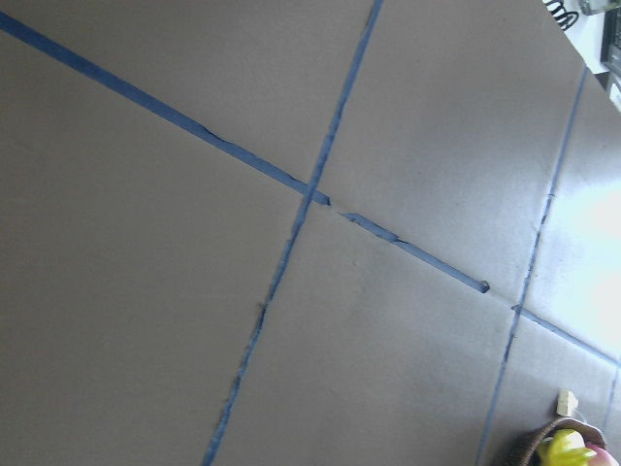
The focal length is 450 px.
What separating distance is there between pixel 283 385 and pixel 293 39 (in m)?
0.304

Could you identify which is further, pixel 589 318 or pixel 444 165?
pixel 589 318

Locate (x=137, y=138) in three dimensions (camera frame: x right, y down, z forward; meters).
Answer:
(-0.122, -0.068, 0.318)

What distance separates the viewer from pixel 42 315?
0.290 m

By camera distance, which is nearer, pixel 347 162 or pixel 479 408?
pixel 347 162

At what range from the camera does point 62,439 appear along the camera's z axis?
300mm

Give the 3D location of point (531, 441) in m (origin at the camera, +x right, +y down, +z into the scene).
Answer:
(0.300, 0.281, 0.614)

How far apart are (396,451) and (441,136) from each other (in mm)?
354

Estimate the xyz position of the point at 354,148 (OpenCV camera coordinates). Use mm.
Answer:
(42, -85, 436)

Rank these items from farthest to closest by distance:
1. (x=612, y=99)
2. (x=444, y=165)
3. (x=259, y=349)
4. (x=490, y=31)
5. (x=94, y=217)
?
(x=612, y=99) > (x=490, y=31) > (x=444, y=165) > (x=259, y=349) > (x=94, y=217)

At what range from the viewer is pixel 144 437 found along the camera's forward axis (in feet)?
1.090

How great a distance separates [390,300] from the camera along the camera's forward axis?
0.477 m

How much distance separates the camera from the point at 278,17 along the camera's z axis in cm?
37.9

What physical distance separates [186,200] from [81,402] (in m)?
0.157

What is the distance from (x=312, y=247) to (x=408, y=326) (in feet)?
0.530

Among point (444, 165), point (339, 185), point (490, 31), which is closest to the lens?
point (339, 185)

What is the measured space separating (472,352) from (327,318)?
24.4cm

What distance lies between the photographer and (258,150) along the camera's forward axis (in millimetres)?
375

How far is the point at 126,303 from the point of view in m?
0.320

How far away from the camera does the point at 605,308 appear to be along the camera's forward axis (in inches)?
31.52

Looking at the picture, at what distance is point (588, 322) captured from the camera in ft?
2.500

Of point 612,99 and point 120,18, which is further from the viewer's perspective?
point 612,99

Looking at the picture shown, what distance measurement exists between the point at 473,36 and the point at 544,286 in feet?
1.224
